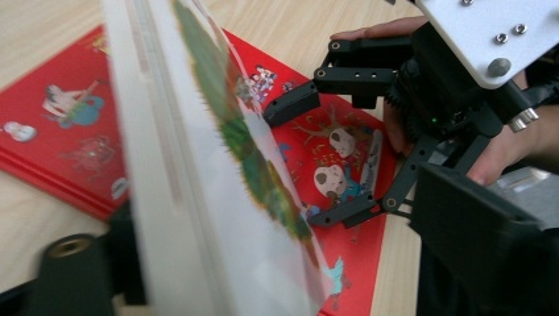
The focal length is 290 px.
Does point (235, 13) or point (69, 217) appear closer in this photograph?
point (69, 217)

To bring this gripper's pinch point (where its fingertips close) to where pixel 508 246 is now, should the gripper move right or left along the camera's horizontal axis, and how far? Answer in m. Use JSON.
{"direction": "right", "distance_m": 0.036}

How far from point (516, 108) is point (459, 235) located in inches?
4.19

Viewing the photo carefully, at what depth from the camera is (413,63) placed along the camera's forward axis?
166 millimetres

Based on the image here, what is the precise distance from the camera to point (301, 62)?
271 mm

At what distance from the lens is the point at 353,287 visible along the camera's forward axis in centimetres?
17.4

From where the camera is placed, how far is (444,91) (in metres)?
0.146

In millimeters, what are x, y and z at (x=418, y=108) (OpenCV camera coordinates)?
(80, -29, 165)

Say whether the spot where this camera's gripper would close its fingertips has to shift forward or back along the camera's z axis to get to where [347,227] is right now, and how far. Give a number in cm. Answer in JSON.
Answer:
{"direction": "forward", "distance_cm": 5.5}

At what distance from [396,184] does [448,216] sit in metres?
0.086

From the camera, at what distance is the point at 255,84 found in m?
0.226

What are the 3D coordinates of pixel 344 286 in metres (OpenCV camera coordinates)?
(0.039, 0.077, 0.172)

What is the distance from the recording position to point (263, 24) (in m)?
0.279

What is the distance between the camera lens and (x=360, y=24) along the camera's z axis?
1.119 ft

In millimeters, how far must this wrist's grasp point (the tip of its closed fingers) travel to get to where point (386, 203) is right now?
67

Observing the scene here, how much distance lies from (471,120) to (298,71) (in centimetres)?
15.2

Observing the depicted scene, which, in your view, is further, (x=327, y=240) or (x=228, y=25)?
(x=228, y=25)

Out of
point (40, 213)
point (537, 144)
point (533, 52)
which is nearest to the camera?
point (533, 52)

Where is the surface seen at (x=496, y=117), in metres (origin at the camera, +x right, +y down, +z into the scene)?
(0.118, -0.022, 0.154)

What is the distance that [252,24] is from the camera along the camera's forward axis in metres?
0.274

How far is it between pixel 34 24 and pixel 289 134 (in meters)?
0.192

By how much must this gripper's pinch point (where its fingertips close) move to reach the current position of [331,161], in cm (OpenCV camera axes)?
(2.9, -0.5, 10.0)

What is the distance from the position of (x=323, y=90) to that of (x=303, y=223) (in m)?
0.089

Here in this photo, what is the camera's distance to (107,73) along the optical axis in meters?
0.184

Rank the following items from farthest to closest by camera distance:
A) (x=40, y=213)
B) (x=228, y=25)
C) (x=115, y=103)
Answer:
(x=228, y=25), (x=115, y=103), (x=40, y=213)

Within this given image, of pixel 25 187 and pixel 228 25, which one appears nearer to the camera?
pixel 25 187

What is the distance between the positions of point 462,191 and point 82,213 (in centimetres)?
17.3
